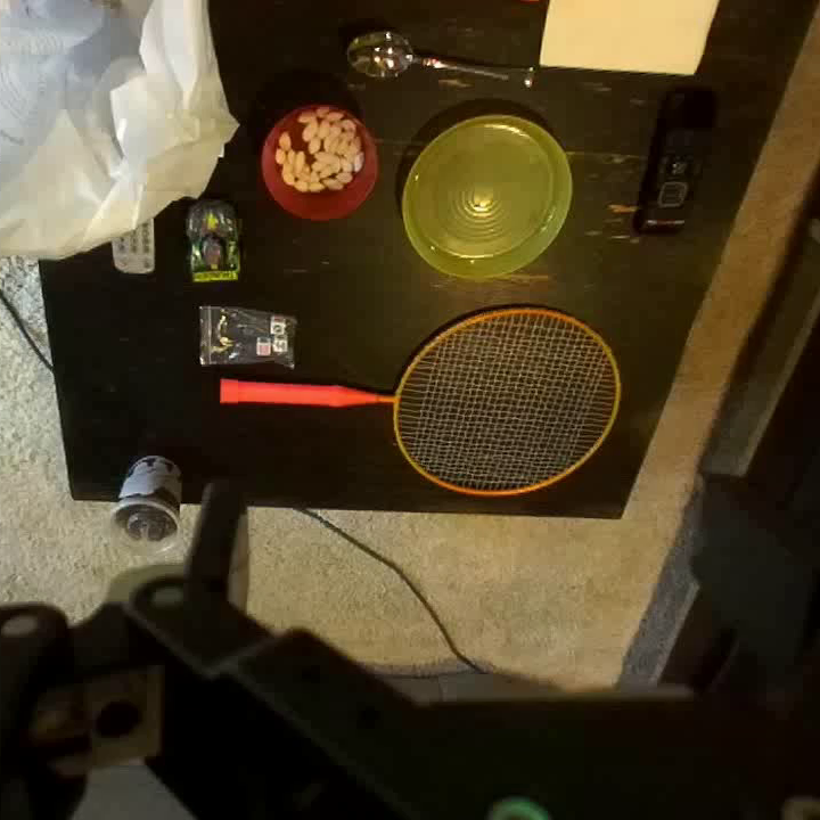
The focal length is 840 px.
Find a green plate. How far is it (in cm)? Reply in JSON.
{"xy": [488, 195], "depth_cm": 92.7}
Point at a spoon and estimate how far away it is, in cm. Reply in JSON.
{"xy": [383, 54], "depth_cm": 84.0}
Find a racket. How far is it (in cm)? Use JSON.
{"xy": [508, 402], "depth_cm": 109.1}
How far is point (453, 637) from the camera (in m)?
1.550
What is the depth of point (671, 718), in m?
0.095
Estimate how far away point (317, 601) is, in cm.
148.8
